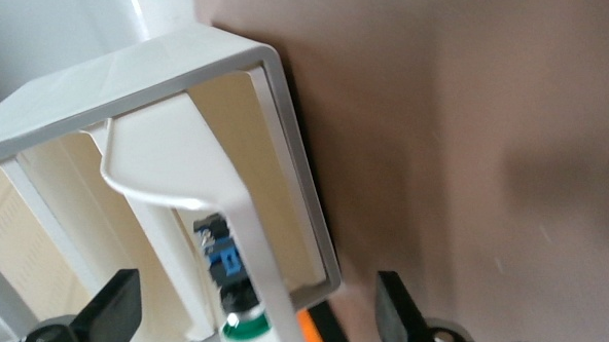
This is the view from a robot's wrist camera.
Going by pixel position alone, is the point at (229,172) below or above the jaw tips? The point at (229,172) appears above the jaw tips in the camera image.
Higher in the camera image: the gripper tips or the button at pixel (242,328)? In the camera image, the gripper tips appear higher than the button at pixel (242,328).
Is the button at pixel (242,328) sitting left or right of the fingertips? Going by the photo, left.
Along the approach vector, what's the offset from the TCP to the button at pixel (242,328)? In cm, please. Still 7.3 cm.
